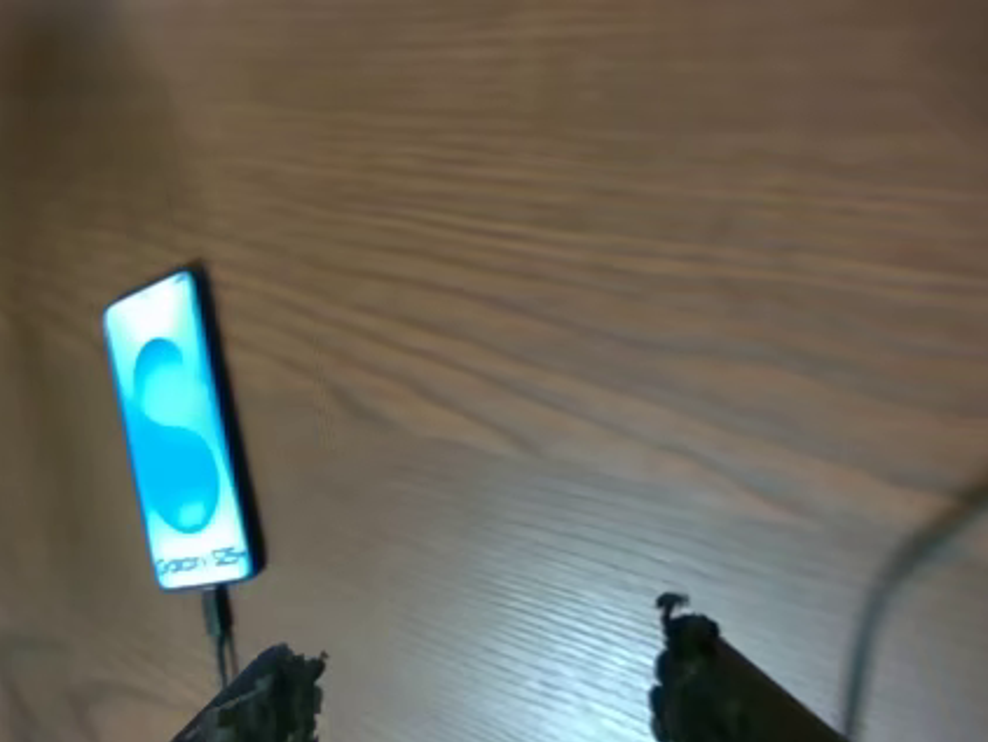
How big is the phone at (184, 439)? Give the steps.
True size ≈ 15.4 cm
Endpoints: (152, 285), (214, 583)
Size in the image = √((214 − 152)² + (583 − 285)²) = 304 px
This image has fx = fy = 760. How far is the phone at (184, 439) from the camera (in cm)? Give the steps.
Depth = focal length × true size ÷ size in the image = 760 × 15.4 ÷ 304 = 38.5 cm
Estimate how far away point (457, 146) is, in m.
0.306
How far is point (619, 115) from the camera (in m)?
0.274
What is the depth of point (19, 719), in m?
0.488
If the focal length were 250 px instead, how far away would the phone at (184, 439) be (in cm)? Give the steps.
Depth = focal length × true size ÷ size in the image = 250 × 15.4 ÷ 304 = 12.7 cm
